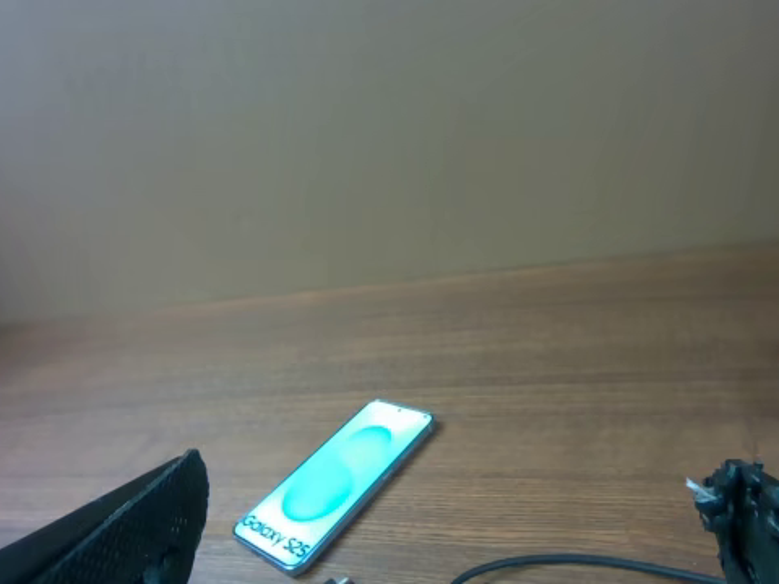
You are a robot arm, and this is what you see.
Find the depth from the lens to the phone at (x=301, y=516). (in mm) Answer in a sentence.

The distance between the lens and the phone at (x=301, y=516) is 335 mm.

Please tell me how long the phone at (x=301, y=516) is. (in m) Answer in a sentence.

The longest visible dimension of the phone at (x=301, y=516) is 0.14 m.

